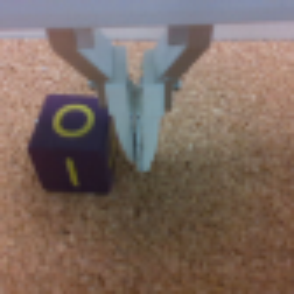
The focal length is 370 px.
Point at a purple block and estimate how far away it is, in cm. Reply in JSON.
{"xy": [68, 145], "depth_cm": 16.5}
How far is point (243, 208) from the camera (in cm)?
18.4
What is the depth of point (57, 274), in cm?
16.2
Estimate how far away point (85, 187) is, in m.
0.185
